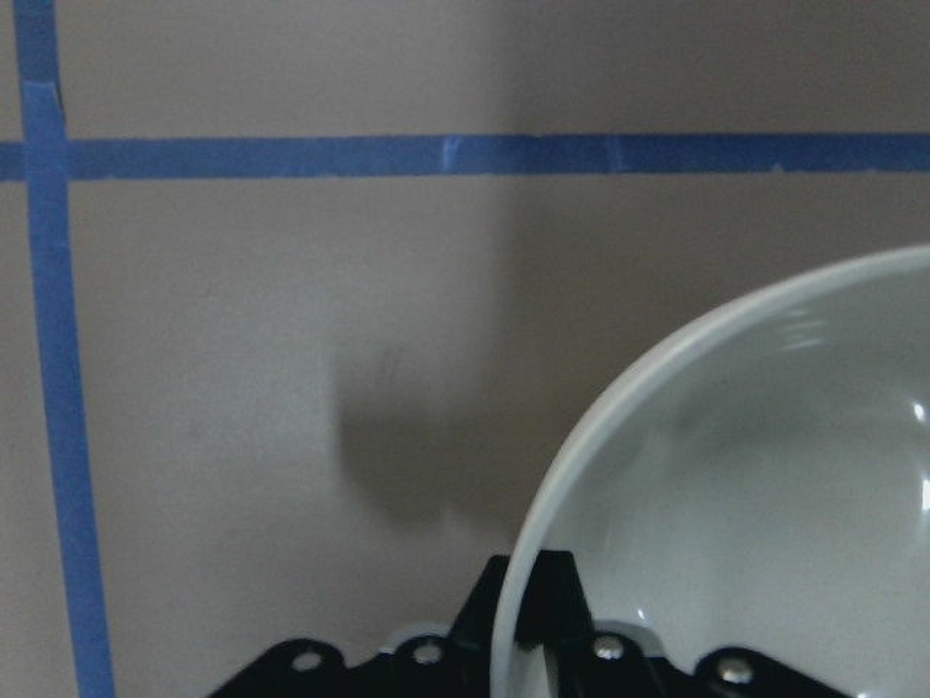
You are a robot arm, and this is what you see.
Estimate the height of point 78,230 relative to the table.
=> 0mm.
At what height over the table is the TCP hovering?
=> 24mm.
